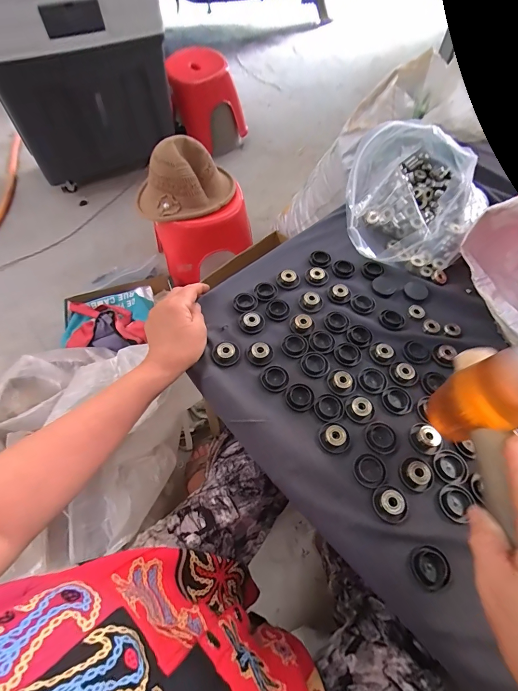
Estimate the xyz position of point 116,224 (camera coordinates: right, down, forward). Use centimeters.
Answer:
(-55.8, -47.5, 130.6)

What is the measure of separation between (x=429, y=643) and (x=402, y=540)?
3.03 inches

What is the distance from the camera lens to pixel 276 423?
367mm

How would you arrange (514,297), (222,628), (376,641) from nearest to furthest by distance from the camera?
(222,628), (376,641), (514,297)

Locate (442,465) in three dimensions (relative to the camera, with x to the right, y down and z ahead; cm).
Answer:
(19.1, 12.5, 34.8)

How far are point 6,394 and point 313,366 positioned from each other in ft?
1.641

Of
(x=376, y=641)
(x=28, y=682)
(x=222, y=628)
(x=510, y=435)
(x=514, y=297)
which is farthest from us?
(x=514, y=297)

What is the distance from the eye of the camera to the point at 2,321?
102.0 cm

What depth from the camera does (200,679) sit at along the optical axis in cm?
22.9

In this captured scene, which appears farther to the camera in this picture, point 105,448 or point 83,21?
point 83,21

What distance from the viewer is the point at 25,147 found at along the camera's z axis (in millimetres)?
1382

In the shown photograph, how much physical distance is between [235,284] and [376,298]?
0.660 ft

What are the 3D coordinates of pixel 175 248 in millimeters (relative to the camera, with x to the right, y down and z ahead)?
(-246, -286, 982)

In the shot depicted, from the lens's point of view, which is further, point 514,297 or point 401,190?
point 401,190

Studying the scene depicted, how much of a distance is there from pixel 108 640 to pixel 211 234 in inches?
35.17

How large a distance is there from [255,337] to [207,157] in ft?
2.321

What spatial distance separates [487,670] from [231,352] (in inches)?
14.08

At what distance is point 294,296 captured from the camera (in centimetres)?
47.0

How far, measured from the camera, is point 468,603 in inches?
11.15

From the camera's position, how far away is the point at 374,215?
55.2 cm

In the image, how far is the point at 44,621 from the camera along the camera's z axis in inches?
8.07

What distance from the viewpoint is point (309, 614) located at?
2.131ft
